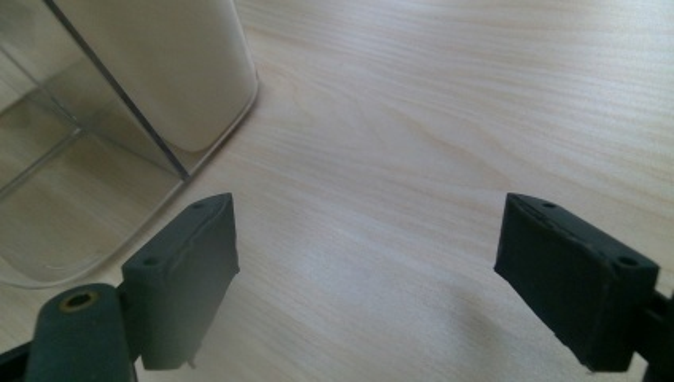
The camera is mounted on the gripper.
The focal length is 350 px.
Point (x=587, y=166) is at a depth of 0.144 metres.
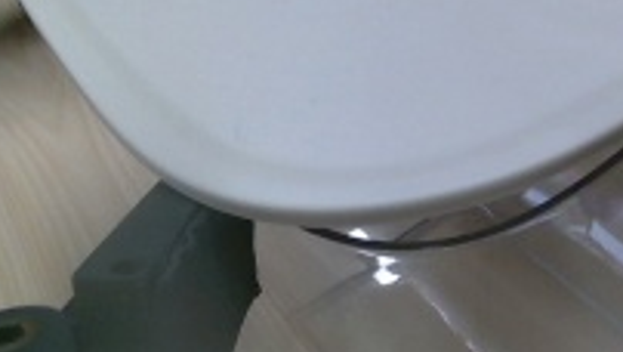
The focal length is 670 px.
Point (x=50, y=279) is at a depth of 0.260 metres.
